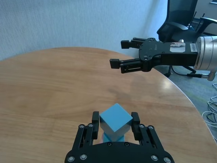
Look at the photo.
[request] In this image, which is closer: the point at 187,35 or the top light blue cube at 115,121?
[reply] top light blue cube at 115,121
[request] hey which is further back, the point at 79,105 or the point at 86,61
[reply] point at 86,61
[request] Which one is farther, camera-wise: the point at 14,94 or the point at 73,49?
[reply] point at 73,49
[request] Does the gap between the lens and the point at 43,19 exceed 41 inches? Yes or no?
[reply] No.
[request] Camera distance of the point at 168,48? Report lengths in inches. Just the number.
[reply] 9.5
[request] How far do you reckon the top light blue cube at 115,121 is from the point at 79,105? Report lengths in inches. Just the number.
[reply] 6.2
